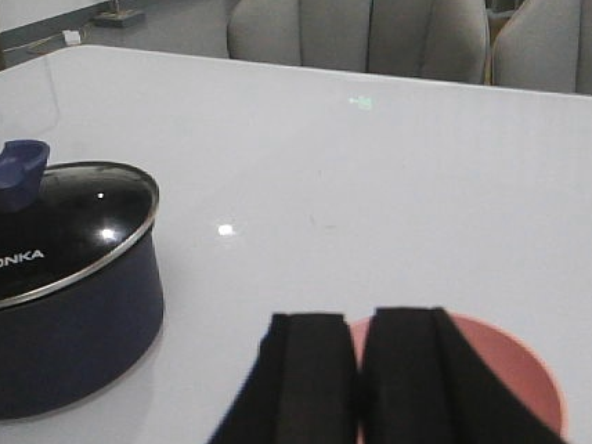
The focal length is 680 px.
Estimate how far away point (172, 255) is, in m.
0.571
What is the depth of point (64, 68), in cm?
106.1
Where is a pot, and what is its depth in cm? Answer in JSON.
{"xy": [35, 292], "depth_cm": 38.3}
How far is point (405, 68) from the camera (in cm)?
123.2
